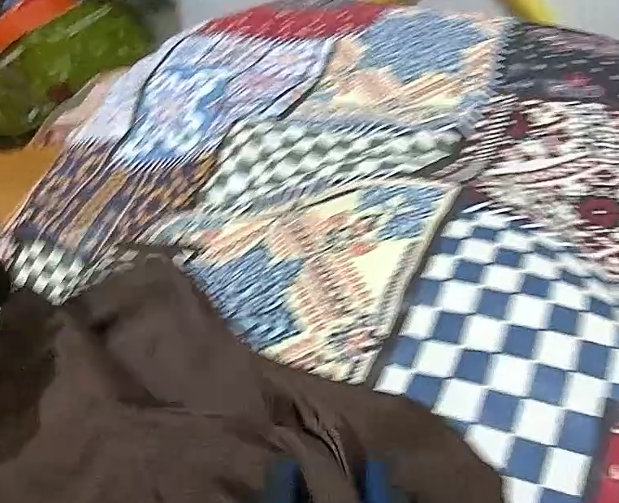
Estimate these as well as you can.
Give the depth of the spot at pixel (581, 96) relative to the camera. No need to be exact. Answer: That's 37 centimetres.
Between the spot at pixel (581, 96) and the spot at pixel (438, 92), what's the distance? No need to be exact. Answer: Somewhere around 13 centimetres.
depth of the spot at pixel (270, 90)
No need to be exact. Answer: It's about 49 centimetres away.
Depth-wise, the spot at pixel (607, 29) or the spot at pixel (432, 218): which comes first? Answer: It looks like the spot at pixel (432, 218) is nearer.
